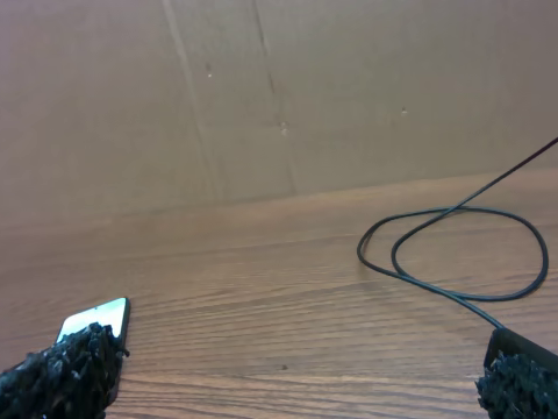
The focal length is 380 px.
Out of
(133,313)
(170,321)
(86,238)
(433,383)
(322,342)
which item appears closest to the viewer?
(433,383)

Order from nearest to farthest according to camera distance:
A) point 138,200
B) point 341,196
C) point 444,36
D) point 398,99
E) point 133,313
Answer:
point 133,313 → point 444,36 → point 398,99 → point 341,196 → point 138,200

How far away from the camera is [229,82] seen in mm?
608

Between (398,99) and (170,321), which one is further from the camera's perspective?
(398,99)

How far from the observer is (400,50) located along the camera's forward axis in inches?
20.66

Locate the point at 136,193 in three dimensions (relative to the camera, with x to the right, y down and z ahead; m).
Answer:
(-0.274, -0.031, 0.749)

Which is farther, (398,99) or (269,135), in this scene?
(269,135)

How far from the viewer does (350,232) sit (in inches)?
19.67

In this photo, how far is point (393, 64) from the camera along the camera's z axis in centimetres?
53.5

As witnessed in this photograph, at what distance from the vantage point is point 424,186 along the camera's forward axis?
568mm

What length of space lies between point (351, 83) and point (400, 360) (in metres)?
0.407

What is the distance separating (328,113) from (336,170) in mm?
95

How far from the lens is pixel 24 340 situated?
460mm

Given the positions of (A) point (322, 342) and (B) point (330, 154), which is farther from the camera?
(B) point (330, 154)

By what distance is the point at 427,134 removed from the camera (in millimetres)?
563

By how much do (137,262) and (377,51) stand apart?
0.467 m

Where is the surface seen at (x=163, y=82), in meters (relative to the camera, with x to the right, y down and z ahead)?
(-0.191, -0.212, 0.638)

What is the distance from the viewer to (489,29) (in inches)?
19.10

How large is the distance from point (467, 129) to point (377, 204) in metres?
0.178

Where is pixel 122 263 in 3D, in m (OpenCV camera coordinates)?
(-0.233, 0.081, 0.581)

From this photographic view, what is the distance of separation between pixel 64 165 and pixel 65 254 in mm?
200

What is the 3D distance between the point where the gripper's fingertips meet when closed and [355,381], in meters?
0.231

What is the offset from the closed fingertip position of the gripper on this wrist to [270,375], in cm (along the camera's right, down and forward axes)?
(-1.3, 10.7, 22.8)

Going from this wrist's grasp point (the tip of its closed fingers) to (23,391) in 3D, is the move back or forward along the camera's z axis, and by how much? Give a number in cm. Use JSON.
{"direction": "back", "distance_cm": 2.8}

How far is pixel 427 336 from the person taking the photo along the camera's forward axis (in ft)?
1.030

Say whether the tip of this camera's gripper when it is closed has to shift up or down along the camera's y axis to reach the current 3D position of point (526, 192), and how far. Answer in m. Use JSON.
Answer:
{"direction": "up", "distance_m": 0.057}

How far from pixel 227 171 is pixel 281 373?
42.5cm
